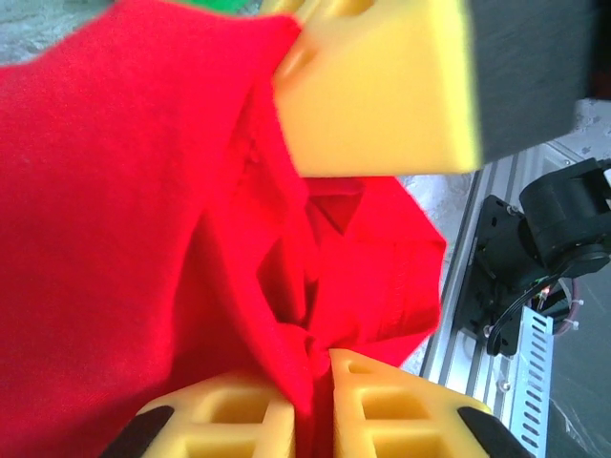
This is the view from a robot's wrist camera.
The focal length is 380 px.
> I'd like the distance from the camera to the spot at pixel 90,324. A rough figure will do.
7 centimetres
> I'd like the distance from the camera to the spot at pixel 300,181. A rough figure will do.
7 centimetres
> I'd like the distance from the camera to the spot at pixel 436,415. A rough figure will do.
6 centimetres
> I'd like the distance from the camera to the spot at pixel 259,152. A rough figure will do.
7 centimetres
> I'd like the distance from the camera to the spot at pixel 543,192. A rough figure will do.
33 centimetres
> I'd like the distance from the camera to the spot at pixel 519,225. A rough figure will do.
38 centimetres
